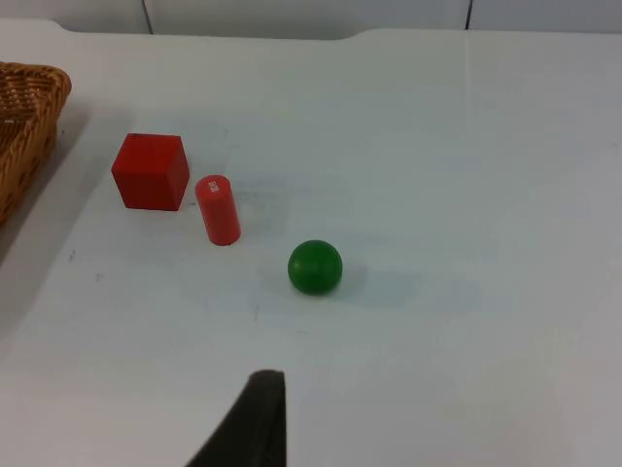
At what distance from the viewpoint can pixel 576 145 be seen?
56.1 centimetres

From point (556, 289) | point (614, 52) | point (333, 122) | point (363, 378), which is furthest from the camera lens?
point (614, 52)

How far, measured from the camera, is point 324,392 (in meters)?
0.41

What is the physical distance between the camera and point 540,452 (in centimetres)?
37.5

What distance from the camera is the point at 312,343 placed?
1.426 feet

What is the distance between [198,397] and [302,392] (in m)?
0.07

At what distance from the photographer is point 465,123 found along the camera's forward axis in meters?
0.59

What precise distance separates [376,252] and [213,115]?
0.25 m

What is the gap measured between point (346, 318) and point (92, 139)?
33.5 centimetres

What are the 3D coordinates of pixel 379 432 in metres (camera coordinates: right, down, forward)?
(0.045, 0.119, 0.388)

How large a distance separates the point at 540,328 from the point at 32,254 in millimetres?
413

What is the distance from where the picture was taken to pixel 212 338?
0.44 metres

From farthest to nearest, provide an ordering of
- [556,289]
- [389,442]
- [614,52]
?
1. [614,52]
2. [556,289]
3. [389,442]

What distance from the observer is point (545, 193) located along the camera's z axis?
523 mm

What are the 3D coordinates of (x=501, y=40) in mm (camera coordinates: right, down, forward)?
(219, -239, 683)

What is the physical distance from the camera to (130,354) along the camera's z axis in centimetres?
43.8

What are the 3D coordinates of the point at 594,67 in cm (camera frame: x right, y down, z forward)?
(30.4, -19.5, 64.0)

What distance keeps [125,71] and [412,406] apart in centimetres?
50.1

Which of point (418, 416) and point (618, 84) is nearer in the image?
point (418, 416)

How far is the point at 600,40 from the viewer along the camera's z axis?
0.67m

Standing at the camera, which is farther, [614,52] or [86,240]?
[614,52]

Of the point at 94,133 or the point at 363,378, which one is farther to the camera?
the point at 94,133

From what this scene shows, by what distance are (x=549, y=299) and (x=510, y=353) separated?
6.0 centimetres
